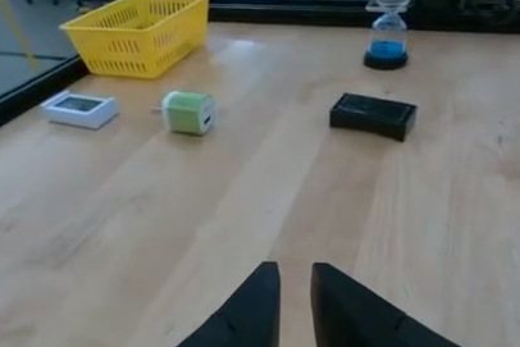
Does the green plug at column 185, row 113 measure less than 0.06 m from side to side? yes
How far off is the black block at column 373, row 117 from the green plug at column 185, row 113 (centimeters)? approximately 15 cm
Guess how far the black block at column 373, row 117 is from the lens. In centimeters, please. approximately 32 cm
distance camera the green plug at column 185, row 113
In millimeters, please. approximately 335 mm
